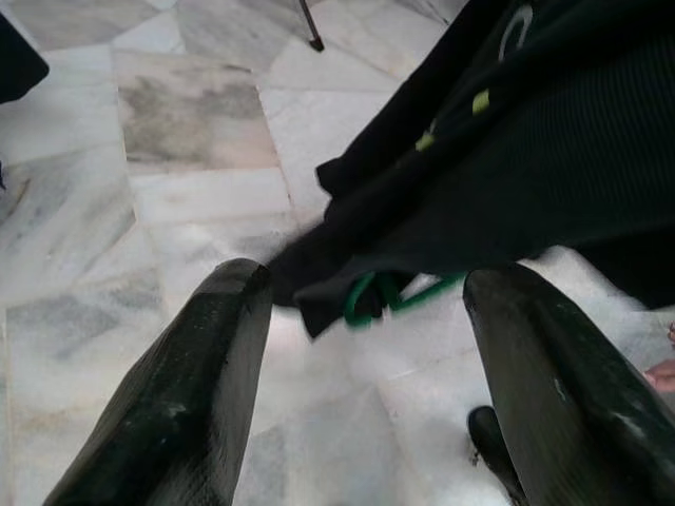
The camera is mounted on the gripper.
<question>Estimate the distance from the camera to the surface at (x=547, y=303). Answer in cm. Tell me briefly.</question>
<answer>7.5 cm from the camera.</answer>
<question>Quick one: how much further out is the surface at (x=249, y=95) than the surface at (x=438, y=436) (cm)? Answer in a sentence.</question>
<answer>The surface at (x=249, y=95) is 25.9 cm farther back.</answer>
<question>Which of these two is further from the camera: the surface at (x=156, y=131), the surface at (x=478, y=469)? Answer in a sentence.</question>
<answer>I'd go with the surface at (x=156, y=131).</answer>
